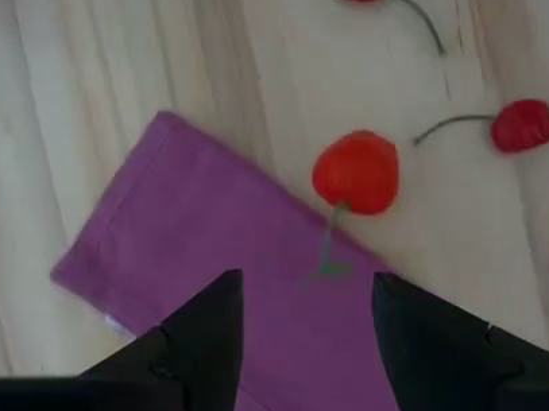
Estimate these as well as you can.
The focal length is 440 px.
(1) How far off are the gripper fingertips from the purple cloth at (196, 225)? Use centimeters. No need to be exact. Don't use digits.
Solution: fourteen centimetres
